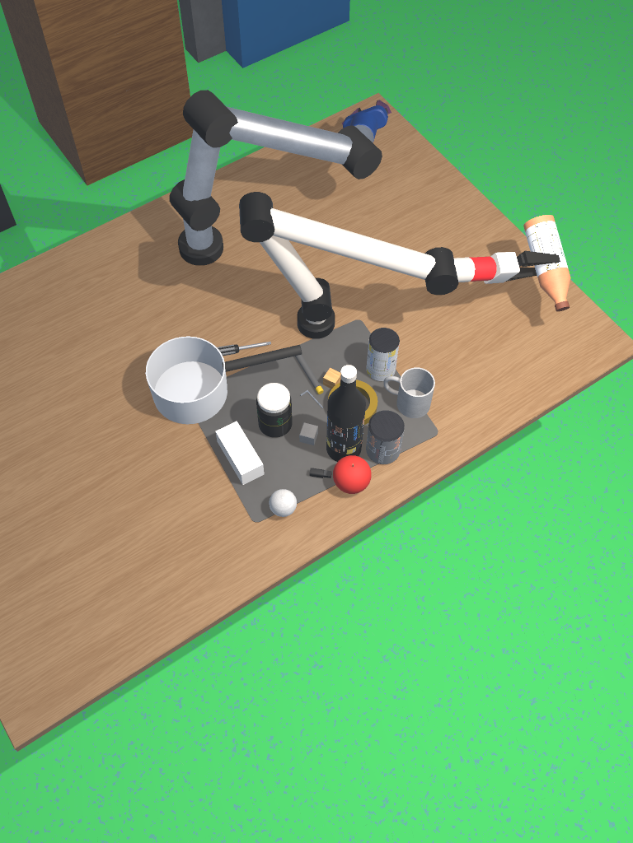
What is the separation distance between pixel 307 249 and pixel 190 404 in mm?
561

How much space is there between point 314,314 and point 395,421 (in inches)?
13.14

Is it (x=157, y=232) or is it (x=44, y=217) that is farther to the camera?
(x=44, y=217)

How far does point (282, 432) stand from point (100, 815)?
123.6 centimetres

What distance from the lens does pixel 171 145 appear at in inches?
146.20

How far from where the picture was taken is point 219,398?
2031mm

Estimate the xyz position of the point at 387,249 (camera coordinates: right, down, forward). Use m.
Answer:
(0.143, -0.347, 1.888)

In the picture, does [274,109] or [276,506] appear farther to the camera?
[274,109]

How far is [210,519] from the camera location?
1940mm

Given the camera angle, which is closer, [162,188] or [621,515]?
[621,515]

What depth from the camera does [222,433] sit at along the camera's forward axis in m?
1.985

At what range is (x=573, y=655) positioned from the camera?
2.716 metres

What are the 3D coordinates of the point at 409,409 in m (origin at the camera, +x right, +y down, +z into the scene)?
(0.201, -0.026, 2.033)

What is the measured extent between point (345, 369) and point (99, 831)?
4.970 feet

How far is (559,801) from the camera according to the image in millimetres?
2518

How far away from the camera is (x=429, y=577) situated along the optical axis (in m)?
2.833

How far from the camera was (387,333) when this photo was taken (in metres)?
2.025
